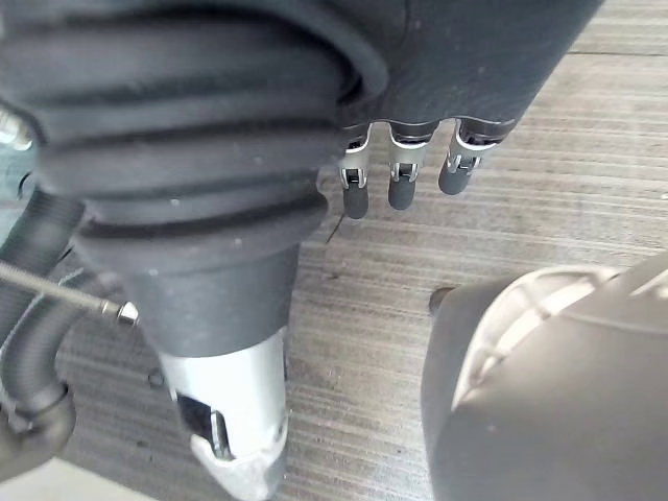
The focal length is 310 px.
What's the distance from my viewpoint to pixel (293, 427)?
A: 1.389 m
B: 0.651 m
B
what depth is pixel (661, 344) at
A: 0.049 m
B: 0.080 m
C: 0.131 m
C
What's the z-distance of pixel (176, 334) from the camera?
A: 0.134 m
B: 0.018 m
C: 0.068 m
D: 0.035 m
C
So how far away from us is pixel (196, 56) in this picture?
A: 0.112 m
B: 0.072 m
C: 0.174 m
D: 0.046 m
D
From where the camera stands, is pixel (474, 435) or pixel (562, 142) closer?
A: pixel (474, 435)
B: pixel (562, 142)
A
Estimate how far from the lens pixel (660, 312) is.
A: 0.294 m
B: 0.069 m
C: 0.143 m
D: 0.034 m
C
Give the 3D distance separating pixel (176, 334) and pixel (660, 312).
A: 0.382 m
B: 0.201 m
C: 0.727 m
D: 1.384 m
B
